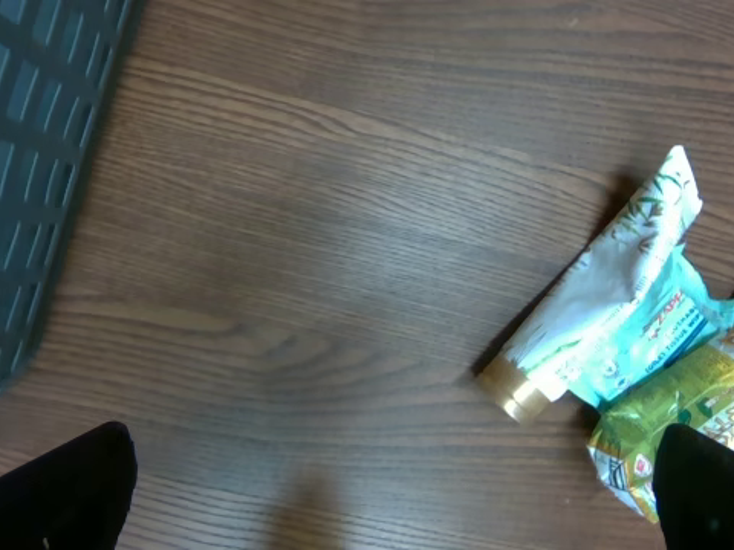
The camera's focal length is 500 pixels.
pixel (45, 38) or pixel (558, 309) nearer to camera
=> pixel (45, 38)
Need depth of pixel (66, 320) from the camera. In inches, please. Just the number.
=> 13.7
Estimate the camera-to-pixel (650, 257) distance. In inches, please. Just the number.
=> 12.2
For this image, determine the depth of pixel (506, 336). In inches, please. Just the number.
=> 14.3
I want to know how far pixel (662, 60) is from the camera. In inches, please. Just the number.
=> 14.2
